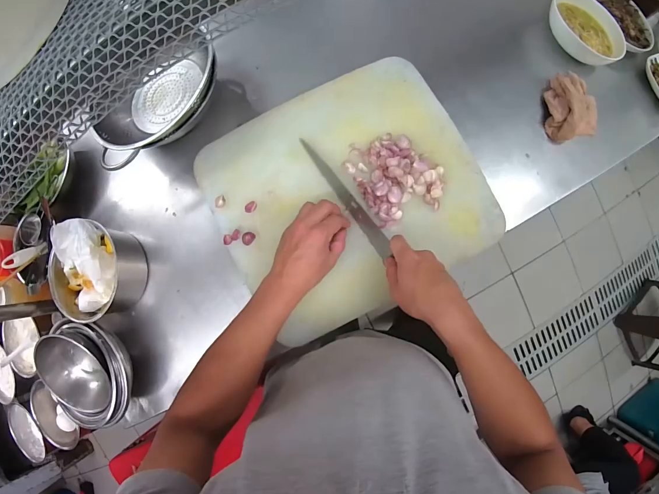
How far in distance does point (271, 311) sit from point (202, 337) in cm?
19.1

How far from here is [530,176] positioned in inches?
20.82

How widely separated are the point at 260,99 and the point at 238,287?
313 mm

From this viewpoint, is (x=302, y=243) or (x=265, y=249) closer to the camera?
(x=302, y=243)

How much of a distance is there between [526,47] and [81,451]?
2.243 m

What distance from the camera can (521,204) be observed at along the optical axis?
52.5cm

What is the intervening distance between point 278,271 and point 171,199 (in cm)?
26.2

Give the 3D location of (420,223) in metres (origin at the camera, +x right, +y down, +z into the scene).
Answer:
(0.130, -0.035, 0.507)

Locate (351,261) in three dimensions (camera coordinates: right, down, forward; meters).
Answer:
(0.030, 0.020, 0.503)

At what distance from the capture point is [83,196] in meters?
0.566

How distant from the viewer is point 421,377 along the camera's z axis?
348 millimetres

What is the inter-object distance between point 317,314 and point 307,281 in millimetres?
82

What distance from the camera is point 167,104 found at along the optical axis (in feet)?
1.738

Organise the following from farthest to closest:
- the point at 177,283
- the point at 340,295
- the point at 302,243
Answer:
the point at 177,283, the point at 340,295, the point at 302,243

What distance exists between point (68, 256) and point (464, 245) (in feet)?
1.983

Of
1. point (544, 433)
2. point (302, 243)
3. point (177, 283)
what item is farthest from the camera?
point (177, 283)

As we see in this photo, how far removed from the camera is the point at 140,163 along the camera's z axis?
22.79 inches

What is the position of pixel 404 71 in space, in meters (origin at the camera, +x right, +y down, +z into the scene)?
(0.122, -0.288, 0.531)

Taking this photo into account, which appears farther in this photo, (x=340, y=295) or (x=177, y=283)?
(x=177, y=283)

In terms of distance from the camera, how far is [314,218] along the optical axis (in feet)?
1.511

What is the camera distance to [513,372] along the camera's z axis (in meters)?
0.344

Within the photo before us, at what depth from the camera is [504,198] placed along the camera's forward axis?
52.8cm

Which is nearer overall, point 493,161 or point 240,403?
point 240,403
